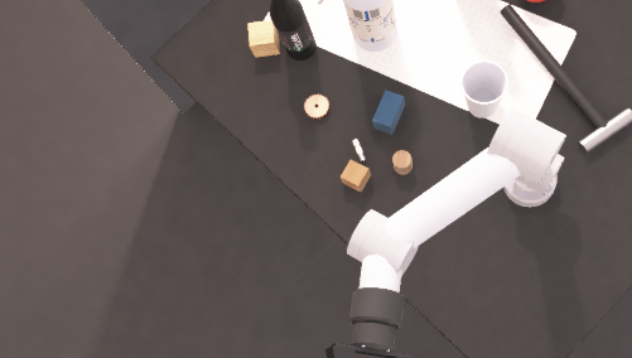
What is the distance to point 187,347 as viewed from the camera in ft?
7.110

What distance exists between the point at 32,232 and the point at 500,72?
1.562 meters

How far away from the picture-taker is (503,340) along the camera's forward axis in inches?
50.95

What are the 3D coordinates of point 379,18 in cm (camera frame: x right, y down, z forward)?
(11.3, -28.5, 138.3)

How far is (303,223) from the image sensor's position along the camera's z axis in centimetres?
221.3

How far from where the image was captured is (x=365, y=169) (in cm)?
139.0

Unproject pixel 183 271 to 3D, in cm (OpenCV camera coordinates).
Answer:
(-37.2, 26.4, 223.4)

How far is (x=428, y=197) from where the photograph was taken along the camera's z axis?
1.017 meters

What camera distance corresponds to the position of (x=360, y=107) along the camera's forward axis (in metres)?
1.469

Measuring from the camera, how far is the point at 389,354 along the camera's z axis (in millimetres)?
1003

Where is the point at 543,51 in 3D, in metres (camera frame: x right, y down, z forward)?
(0.421, -0.239, 1.410)

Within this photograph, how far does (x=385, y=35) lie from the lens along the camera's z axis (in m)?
1.450

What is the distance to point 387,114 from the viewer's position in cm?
141.2
